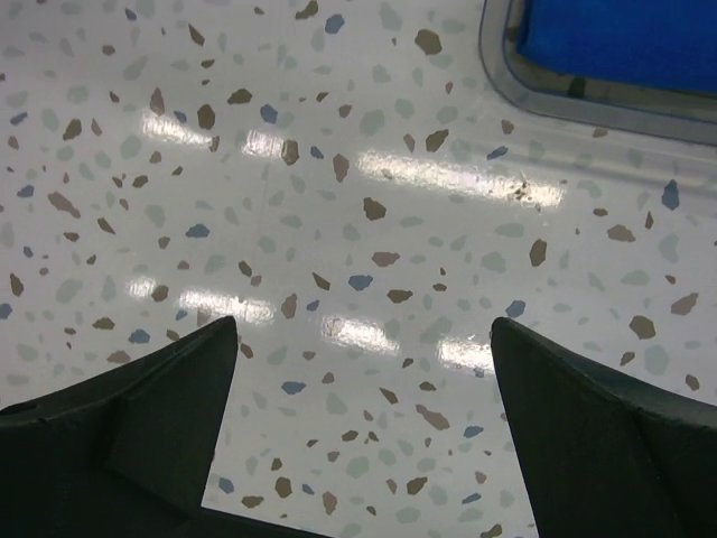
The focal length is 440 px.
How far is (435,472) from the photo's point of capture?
35.7 cm

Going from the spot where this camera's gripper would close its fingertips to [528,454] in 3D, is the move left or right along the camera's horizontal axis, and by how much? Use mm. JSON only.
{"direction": "right", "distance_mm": 44}

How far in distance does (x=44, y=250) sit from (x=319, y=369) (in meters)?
0.249

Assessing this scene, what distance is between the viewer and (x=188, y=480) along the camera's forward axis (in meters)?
0.109

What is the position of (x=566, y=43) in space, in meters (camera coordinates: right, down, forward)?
(0.122, -0.143, 0.268)

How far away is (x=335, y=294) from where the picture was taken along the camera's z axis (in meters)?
0.347

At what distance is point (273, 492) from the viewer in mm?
370

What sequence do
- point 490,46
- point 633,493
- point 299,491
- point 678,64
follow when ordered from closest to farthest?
point 633,493 < point 678,64 < point 490,46 < point 299,491

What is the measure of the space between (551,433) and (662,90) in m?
0.310

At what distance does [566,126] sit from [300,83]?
19.9cm

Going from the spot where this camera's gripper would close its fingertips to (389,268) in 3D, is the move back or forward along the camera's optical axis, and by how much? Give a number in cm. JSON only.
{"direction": "forward", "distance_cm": 19.2}

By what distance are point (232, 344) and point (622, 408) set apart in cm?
11.2

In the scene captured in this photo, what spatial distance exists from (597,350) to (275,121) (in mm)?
303

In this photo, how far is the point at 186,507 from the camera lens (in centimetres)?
10.8

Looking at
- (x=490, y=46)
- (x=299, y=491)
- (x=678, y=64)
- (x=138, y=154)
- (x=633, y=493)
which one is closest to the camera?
(x=633, y=493)

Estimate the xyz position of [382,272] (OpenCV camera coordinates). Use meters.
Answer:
(0.012, -0.002, 0.342)

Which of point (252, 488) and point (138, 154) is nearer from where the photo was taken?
point (138, 154)

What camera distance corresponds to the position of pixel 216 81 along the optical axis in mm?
335

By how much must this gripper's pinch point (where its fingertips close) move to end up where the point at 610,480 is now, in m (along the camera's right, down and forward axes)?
(0.045, 0.018, -0.072)

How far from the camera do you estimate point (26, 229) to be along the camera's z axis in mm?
360

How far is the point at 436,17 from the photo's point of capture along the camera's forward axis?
31.8cm

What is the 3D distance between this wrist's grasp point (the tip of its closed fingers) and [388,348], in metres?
0.204

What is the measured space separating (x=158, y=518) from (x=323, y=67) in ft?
1.028

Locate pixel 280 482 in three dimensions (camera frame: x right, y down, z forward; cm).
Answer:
(-7.3, 17.4, 36.9)

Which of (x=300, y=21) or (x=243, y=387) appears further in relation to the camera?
(x=243, y=387)

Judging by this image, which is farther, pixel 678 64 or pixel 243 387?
pixel 243 387

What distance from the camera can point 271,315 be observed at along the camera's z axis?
0.353m
